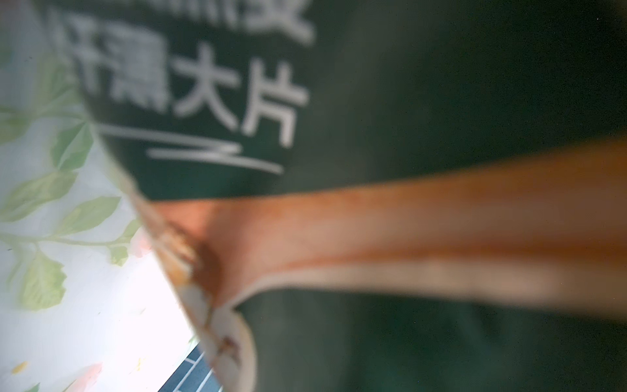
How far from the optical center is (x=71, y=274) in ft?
0.629

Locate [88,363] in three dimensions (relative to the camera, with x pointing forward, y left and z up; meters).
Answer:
(0.236, 0.247, -0.160)

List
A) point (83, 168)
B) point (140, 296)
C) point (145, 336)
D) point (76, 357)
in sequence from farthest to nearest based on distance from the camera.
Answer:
point (145, 336) > point (140, 296) > point (76, 357) > point (83, 168)

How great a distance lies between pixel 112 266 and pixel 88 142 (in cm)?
12.2

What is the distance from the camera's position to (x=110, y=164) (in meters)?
0.193

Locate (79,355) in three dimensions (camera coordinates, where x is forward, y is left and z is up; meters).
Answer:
(0.223, 0.242, -0.144)

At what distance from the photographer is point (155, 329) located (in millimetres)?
333

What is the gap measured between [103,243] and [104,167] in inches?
2.81

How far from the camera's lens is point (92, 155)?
17.9 cm

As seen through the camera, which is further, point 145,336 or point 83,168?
point 145,336

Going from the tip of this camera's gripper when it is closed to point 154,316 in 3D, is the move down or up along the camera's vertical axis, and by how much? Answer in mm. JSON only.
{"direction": "down", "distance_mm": 103}

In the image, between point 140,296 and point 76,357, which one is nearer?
point 76,357

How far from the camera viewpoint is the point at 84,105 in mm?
163

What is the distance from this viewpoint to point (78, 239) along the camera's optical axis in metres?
0.188

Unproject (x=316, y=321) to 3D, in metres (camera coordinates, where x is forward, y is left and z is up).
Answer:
(0.070, 0.000, -0.035)

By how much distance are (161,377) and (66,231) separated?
1.178 ft

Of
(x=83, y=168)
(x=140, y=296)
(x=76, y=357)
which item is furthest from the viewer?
(x=140, y=296)

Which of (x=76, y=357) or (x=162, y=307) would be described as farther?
(x=162, y=307)

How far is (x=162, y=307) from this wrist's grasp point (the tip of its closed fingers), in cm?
34.6

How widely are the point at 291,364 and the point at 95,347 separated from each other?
301mm

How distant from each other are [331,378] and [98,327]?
301 millimetres

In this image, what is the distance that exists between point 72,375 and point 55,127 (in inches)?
9.22

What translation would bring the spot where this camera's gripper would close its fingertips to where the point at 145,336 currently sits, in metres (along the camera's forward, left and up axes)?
(0.220, 0.246, -0.127)

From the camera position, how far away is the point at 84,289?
0.679 feet

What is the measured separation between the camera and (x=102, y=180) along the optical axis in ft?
0.629

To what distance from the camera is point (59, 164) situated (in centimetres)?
16.0
